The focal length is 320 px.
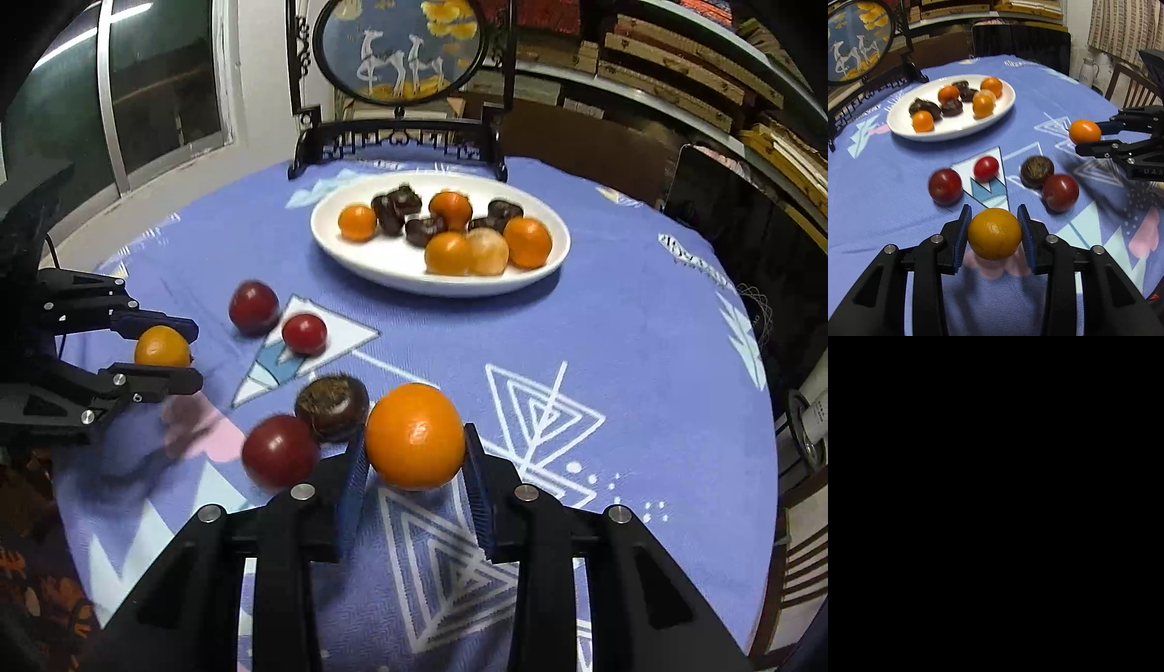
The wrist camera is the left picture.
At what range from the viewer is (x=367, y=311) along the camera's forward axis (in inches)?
9.41

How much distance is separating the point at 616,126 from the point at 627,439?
1.168 meters

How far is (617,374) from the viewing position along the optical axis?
0.199 meters

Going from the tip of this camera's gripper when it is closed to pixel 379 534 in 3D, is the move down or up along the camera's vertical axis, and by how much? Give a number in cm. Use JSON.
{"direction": "down", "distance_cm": 5.1}

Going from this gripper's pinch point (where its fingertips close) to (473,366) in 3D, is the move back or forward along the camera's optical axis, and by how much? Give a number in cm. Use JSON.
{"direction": "forward", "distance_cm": 7.5}

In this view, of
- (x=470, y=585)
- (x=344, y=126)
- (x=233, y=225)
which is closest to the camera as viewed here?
(x=470, y=585)

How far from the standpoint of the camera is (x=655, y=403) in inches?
7.08

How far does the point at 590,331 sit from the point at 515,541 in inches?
8.27

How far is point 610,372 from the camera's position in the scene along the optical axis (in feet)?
0.656

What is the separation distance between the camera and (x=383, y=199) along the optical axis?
0.292 m

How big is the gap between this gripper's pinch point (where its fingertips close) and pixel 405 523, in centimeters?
4.7

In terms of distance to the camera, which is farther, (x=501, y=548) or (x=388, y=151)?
(x=388, y=151)

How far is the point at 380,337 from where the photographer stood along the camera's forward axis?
22.2 cm

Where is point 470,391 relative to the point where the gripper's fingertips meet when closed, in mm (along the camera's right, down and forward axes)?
(32, -12, 62)

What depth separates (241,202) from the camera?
0.416m

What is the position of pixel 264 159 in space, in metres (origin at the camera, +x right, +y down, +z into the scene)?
(-0.714, -0.910, 1.182)

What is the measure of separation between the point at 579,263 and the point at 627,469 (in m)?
0.222

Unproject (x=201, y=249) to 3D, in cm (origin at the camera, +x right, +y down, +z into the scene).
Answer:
(-26.8, -12.8, 31.8)

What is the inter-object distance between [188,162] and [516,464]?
1.532 meters

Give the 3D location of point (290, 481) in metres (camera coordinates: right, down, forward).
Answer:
(-0.057, 0.059, 0.129)

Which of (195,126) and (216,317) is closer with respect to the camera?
(216,317)

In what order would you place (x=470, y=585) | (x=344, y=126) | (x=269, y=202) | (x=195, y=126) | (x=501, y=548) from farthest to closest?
(x=195, y=126) → (x=344, y=126) → (x=269, y=202) → (x=470, y=585) → (x=501, y=548)

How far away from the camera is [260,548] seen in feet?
0.179

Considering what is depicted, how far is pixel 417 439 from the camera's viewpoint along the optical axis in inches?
3.91

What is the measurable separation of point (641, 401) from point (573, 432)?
6.7 centimetres

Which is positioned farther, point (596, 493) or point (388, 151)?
point (388, 151)
